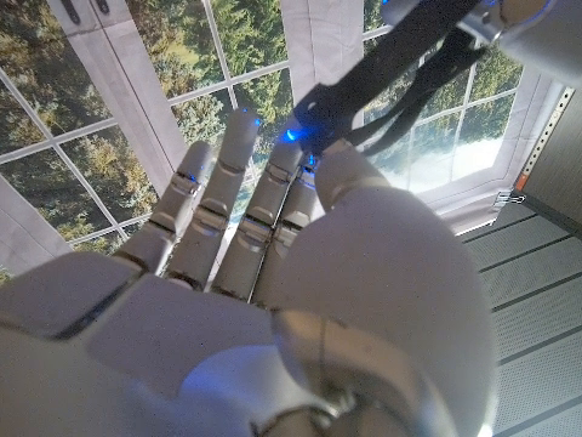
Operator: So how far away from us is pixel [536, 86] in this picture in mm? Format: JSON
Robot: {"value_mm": 703}
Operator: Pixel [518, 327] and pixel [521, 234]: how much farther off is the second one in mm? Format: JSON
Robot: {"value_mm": 347}
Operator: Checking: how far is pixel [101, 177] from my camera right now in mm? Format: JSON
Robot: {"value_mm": 505}
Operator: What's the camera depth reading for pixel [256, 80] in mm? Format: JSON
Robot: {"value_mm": 501}
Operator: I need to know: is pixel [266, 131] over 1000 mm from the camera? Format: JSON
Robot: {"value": false}
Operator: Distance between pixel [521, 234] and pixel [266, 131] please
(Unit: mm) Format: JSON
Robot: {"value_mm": 1899}
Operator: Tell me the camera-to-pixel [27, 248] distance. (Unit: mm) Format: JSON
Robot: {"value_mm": 534}
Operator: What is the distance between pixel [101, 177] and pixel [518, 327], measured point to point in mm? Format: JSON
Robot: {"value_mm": 1835}
